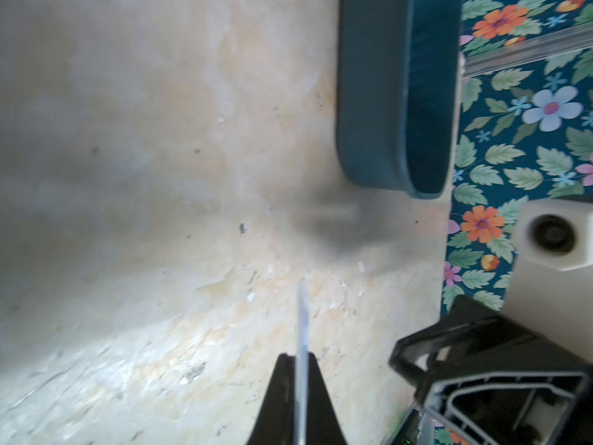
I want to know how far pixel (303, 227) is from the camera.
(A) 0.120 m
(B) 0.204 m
(B)
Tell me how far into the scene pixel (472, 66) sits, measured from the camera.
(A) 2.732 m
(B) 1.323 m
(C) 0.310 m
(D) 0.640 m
(D)
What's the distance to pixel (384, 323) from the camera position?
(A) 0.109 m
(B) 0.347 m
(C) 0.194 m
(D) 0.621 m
(B)
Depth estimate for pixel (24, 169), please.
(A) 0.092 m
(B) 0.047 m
(A)
